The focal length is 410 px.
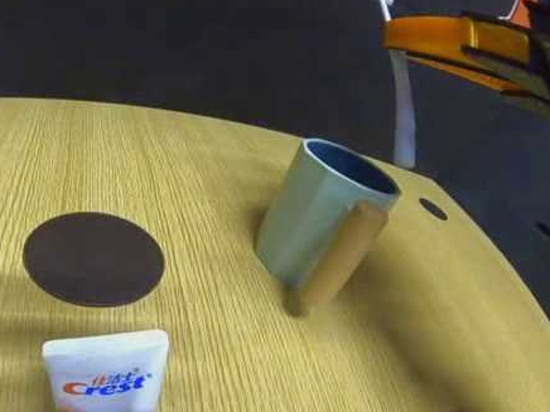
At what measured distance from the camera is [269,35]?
26.60 inches

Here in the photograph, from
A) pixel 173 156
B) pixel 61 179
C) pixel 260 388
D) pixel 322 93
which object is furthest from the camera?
pixel 322 93

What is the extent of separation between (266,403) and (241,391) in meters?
0.018

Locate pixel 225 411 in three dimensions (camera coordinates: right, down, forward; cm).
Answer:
(-1.9, 12.0, 18.3)

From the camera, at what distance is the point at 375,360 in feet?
0.901

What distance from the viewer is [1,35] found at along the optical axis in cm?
49.4

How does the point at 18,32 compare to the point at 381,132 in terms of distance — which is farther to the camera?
the point at 381,132

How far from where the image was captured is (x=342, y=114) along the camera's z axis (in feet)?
2.707

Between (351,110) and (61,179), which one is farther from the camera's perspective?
(351,110)

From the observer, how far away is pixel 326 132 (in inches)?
33.31

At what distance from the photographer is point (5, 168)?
0.964ft

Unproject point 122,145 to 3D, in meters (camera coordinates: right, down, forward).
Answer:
(-0.154, -0.077, 0.402)

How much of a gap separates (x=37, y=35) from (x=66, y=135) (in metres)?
0.308

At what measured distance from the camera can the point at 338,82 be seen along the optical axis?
2.552ft

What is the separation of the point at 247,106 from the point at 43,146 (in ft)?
1.516

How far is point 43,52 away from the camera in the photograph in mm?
542

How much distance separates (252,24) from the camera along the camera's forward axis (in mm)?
654

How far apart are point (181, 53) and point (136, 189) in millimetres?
417

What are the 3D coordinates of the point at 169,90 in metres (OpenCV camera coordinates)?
(-0.164, -0.238, 0.673)

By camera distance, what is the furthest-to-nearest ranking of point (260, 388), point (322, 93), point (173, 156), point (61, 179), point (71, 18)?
point (322, 93) > point (71, 18) > point (173, 156) > point (61, 179) > point (260, 388)

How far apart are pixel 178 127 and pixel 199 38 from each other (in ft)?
0.835

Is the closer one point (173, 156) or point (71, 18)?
point (173, 156)

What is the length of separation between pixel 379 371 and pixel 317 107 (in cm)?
63.7
